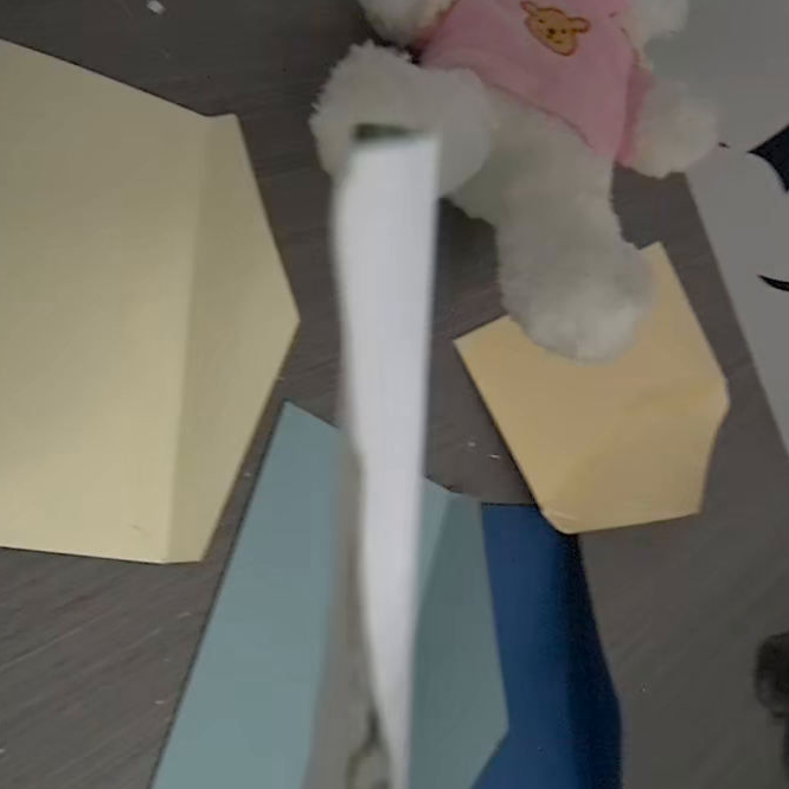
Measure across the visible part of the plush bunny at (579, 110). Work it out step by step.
True size ≈ 19.7 cm
Opposite edges: (372, 24), (696, 158)
Size in the image = √((696 − 372)² + (158 − 24)²) = 351 px
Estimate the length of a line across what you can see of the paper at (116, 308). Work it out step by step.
True size ≈ 21.7 cm
Opposite edges: (75, 552), (152, 96)
Size in the image = √((152 − 75)² + (552 − 96)²) = 462 px
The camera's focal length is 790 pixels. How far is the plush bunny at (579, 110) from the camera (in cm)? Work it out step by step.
Distance = focal length × true size / size in the image = 790 × 19.7 / 351 = 44.3 cm
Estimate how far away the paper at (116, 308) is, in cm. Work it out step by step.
Distance = focal length × true size / size in the image = 790 × 21.7 / 462 = 37.1 cm
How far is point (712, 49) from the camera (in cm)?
64.2
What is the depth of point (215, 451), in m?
0.377
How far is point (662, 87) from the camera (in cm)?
45.3
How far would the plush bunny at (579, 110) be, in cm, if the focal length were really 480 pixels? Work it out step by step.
Distance = focal length × true size / size in the image = 480 × 19.7 / 351 = 26.9 cm
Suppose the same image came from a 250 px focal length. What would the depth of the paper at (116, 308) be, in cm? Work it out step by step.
Distance = focal length × true size / size in the image = 250 × 21.7 / 462 = 11.7 cm
